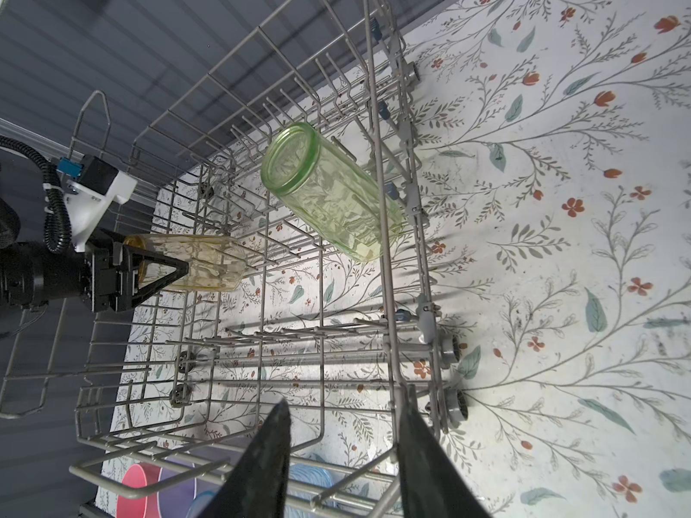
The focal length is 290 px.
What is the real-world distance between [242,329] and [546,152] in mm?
474

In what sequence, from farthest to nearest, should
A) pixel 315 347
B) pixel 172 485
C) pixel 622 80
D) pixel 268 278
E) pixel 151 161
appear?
pixel 151 161 > pixel 268 278 > pixel 315 347 > pixel 622 80 > pixel 172 485

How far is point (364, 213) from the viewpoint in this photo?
0.278 metres

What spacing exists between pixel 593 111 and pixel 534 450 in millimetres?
298

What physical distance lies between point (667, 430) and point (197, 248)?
0.486m

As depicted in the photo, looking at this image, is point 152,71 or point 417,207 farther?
point 152,71

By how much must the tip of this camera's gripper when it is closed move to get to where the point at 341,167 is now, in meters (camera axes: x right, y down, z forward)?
(-0.005, -0.121, 0.148)

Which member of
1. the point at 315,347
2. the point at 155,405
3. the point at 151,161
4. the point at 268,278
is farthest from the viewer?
the point at 151,161

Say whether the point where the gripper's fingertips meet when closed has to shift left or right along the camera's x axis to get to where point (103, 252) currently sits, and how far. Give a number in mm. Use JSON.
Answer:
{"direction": "left", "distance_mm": 247}

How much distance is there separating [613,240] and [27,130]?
3.518 feet

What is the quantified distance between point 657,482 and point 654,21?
14.41 inches

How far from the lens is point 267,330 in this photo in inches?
17.90

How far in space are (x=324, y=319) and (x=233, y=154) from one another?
440 millimetres

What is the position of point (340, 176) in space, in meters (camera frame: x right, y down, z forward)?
(-0.004, -0.065, 0.245)

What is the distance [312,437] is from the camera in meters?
0.369

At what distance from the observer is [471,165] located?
336mm

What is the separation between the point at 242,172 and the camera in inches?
23.95

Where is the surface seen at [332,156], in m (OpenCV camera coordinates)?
(-0.011, -0.079, 0.237)

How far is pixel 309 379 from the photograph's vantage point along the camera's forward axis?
0.390 metres

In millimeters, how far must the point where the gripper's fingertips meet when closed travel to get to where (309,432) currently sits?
322

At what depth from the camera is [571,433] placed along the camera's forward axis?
0.774ft

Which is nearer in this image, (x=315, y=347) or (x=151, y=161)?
(x=315, y=347)

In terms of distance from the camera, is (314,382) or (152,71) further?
(152,71)

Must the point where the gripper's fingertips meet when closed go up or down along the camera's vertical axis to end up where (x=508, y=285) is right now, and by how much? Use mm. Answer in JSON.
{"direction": "up", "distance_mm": 25}

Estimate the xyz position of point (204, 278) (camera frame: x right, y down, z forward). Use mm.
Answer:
(-204, 26, 418)

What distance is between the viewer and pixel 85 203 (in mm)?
299

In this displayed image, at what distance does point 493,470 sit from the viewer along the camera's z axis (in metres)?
0.258
